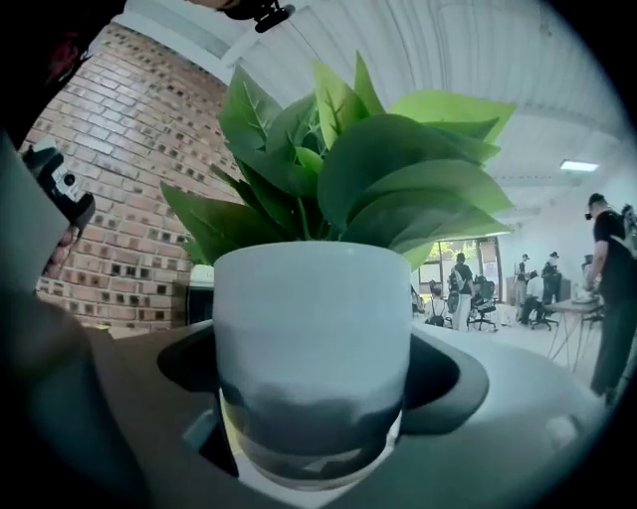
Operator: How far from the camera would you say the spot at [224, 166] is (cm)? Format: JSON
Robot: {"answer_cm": 77.3}
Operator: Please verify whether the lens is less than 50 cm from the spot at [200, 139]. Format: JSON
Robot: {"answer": false}
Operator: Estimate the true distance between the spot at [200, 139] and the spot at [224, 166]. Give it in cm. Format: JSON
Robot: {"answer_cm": 22.5}
